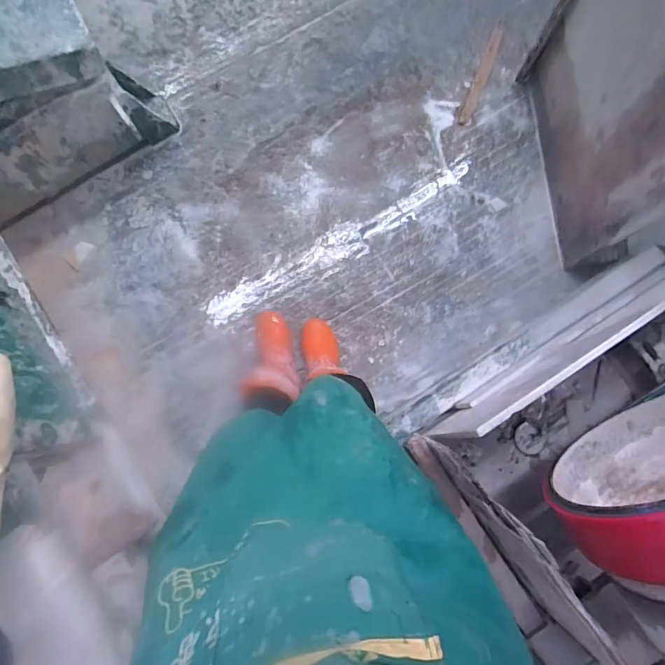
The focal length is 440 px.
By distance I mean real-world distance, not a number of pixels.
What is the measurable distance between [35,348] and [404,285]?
0.820m

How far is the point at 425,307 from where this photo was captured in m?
1.140

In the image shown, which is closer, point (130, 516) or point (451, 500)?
point (130, 516)

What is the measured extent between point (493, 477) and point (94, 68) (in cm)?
125.6

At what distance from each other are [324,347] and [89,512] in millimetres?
689

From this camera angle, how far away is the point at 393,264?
1153 mm

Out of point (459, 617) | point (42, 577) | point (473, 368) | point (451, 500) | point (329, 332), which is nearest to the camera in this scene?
point (459, 617)

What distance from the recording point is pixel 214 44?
120.9cm

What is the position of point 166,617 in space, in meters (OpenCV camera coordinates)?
(-0.148, 0.255, 0.397)

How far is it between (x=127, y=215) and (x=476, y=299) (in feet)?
3.052

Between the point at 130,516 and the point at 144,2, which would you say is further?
the point at 144,2

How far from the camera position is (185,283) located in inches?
45.17

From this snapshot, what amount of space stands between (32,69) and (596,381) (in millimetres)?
1392

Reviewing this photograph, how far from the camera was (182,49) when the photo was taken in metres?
1.206

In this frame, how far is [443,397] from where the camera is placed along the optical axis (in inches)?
36.34

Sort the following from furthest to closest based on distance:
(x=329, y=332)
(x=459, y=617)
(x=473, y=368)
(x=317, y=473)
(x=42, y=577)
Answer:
(x=329, y=332) → (x=473, y=368) → (x=317, y=473) → (x=42, y=577) → (x=459, y=617)

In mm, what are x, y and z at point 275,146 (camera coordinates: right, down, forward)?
(-151, -492, 1177)

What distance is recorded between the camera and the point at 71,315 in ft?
3.596

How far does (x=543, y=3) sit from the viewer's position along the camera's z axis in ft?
3.837

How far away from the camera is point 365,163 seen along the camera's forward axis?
1.169 meters

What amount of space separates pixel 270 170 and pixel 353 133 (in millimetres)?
239

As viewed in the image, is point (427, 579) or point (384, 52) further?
point (384, 52)

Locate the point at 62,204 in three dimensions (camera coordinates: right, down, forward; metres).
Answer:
(-0.697, -0.330, 1.148)
